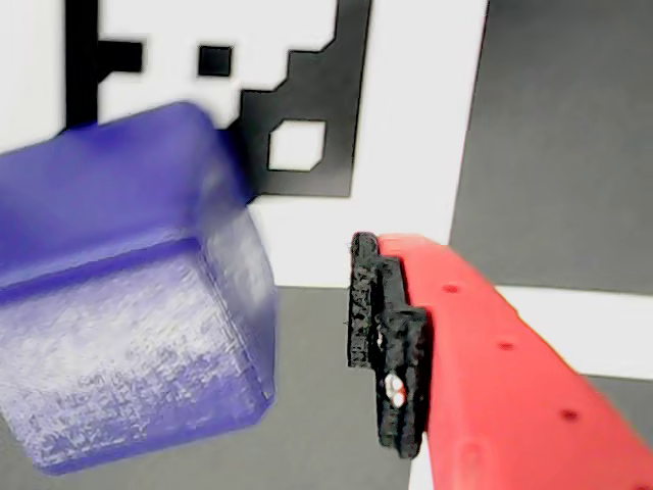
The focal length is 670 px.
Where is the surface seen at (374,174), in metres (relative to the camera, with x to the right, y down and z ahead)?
(0.005, -0.013, 0.139)

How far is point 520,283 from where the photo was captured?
0.16m

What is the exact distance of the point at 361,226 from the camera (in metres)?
0.14

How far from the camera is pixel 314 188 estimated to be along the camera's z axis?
0.14 meters

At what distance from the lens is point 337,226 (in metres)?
0.14

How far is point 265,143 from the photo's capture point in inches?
5.34

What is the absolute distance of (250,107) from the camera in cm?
13.3

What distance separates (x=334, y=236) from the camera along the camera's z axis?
0.14m

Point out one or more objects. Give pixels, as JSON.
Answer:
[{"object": "blue cube", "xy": [133, 306]}]

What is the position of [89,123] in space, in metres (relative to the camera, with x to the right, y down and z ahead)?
(-0.052, -0.023, 0.132)

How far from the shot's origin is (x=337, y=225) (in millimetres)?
143
